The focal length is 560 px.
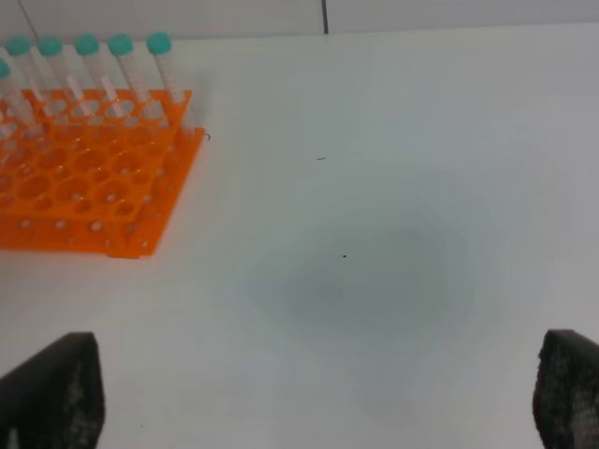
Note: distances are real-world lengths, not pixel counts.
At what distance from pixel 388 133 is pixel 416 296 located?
19.4cm

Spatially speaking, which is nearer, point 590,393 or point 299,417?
point 590,393

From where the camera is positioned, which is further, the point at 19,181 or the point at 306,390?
the point at 19,181

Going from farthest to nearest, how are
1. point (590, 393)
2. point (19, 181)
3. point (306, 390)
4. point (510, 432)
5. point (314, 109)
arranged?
point (314, 109)
point (19, 181)
point (306, 390)
point (510, 432)
point (590, 393)

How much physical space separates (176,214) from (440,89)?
0.303 metres

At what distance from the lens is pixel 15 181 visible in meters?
0.493

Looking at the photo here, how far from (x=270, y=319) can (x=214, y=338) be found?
0.146 feet

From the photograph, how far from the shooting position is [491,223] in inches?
18.48

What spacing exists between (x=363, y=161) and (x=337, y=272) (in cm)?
13.3

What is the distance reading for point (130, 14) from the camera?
0.718 metres

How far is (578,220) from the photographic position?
46.1 cm

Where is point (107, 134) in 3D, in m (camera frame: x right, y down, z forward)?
(-0.178, -0.088, 0.531)

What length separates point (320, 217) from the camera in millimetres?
496

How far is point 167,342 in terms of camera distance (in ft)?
1.412

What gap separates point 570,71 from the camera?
0.589 meters

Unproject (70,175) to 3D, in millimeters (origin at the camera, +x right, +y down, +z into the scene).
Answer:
(-196, -46, 493)

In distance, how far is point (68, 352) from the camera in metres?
0.105
